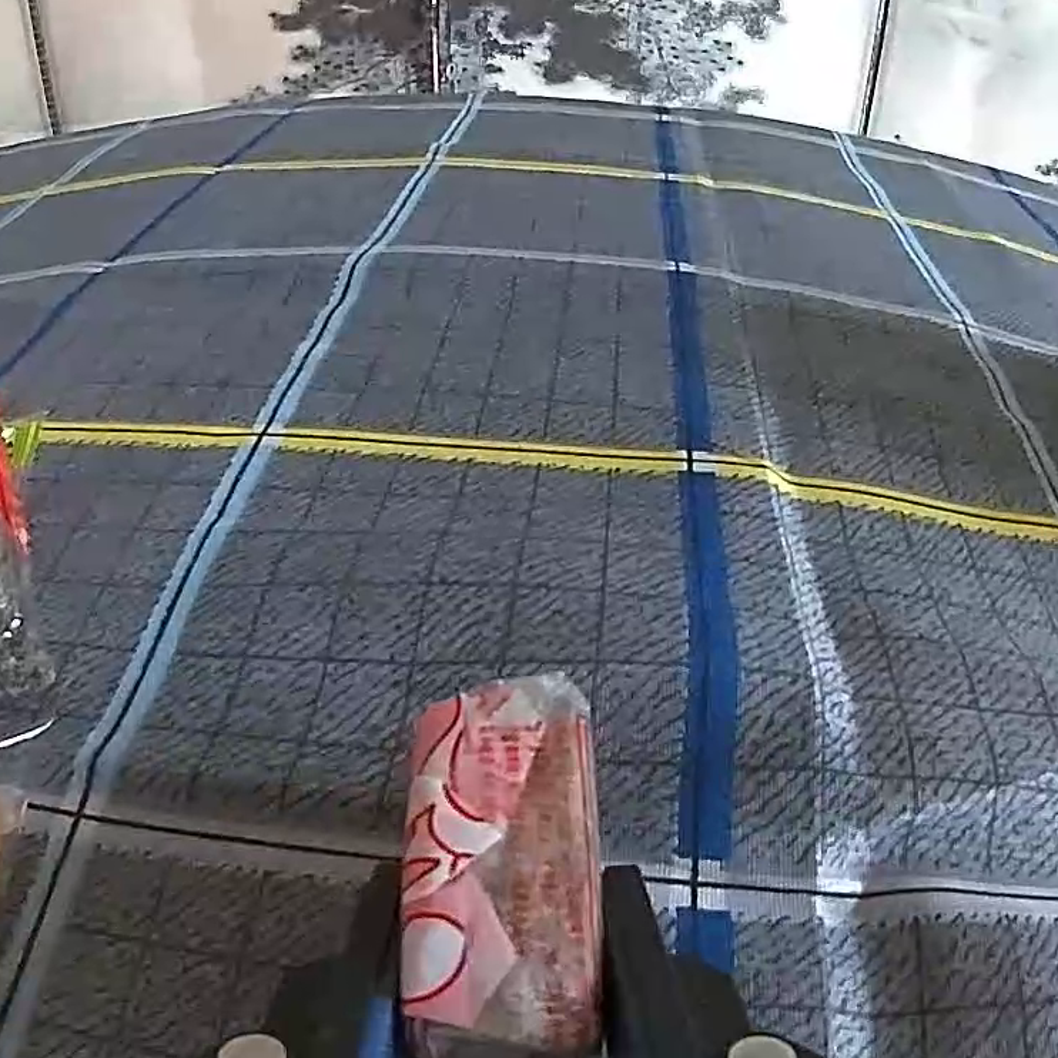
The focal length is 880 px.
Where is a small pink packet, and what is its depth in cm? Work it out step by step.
Location: (499, 853)
Edges: (403, 884), (598, 882)
Span in pixels = sqrt((598 - 403)^2 + (884 - 882)^2) = 195 px
Physical span: about 2.3 cm
Depth = focal length * physical span / span in pixels = 880 * 2.3 / 195 = 10.4 cm
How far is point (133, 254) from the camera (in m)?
0.289
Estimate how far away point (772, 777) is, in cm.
14.1
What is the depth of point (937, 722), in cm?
14.8
